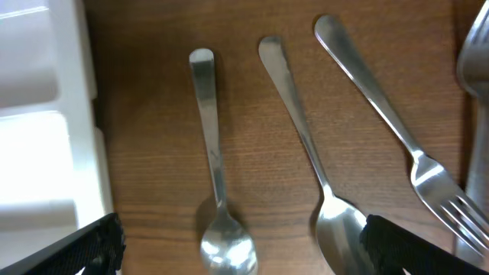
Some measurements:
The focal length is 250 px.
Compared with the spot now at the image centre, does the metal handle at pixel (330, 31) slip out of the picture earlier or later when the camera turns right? later
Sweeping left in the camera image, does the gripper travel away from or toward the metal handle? away from
